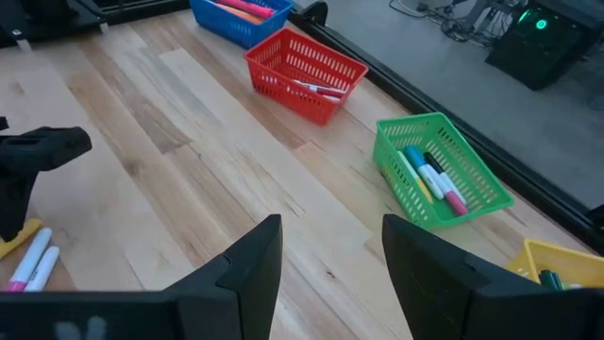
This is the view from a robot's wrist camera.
tool tip to the green basket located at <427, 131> along axis	332mm
the green basket side-to-side offset from the gripper axis	Right by 166mm
the pink cap located at <451, 197> vs the marker located at <41, 275> gripper proximity	The marker
